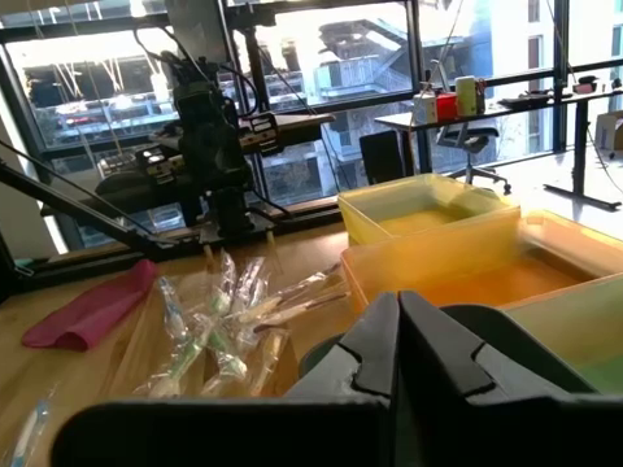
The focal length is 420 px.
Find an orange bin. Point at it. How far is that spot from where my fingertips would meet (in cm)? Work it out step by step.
Where the fingertips would meet: pixel (404, 304), depth ~ 10.9 cm
Orange bin: pixel (488, 263), depth ~ 54.1 cm
Ahead = object depth - fingertip depth = 54.1 - 10.9 = 43.2 cm
Right of the fingertips ~ 15.1 cm
Down from the fingertips ~ 2.1 cm
Distance = sqrt(ahead**2 + right**2 + down**2) = sqrt(43.2**2 + 15.1**2 + 2.1**2) = 45.8 cm
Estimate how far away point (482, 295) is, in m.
0.476
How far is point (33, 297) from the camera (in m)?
0.630
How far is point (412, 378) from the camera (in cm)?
8.7
